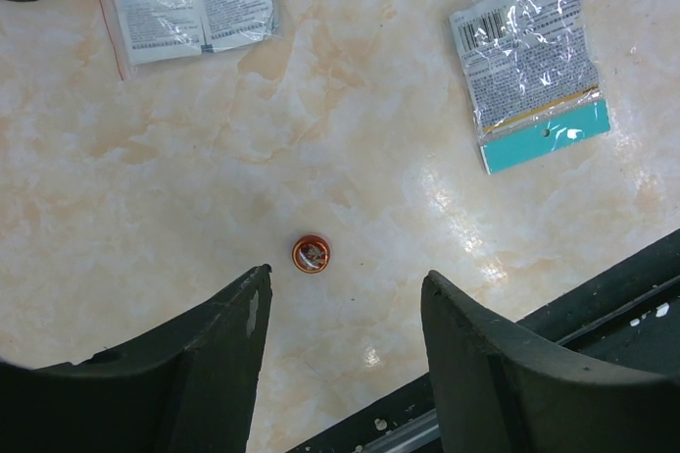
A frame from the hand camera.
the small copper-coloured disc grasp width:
2.6 cm
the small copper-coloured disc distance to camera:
29.1 cm
